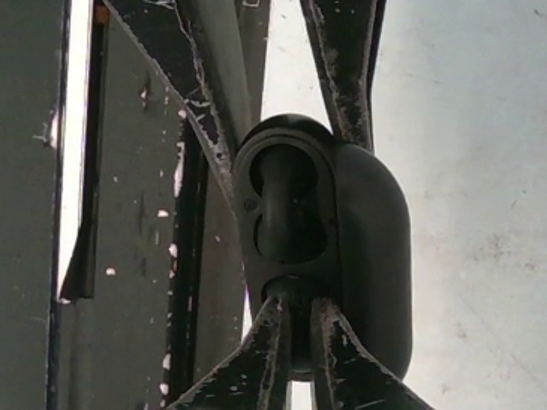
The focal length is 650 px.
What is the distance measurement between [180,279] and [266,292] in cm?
16.1

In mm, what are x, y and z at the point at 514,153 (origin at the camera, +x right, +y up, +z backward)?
(101, 21, -265)

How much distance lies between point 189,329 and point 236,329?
23 millimetres

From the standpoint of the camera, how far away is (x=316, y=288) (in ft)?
0.461

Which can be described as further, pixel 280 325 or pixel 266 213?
pixel 266 213

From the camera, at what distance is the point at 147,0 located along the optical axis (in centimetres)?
12.0

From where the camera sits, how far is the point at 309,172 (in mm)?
140

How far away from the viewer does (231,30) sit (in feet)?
0.507

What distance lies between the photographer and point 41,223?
1.022 ft

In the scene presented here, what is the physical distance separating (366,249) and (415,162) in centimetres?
14.8

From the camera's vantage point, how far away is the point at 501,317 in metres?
0.270

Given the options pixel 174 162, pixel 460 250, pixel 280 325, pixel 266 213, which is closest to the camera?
pixel 280 325

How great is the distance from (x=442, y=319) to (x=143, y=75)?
0.173 meters

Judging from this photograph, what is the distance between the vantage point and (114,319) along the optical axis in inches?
12.17

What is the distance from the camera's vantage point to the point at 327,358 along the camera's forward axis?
10.3 centimetres

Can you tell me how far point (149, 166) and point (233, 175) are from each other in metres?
0.162

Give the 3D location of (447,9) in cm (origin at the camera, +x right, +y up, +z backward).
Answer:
(7.2, 8.1, -26.8)

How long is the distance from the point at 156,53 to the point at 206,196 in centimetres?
17.6

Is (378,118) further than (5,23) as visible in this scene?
No

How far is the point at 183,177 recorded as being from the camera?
0.298 meters

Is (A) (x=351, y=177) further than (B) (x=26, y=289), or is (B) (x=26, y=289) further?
(B) (x=26, y=289)

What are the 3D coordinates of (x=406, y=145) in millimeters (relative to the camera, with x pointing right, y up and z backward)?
(57, 25, -275)

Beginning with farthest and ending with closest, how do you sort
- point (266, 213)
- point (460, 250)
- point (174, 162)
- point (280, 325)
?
point (174, 162)
point (460, 250)
point (266, 213)
point (280, 325)
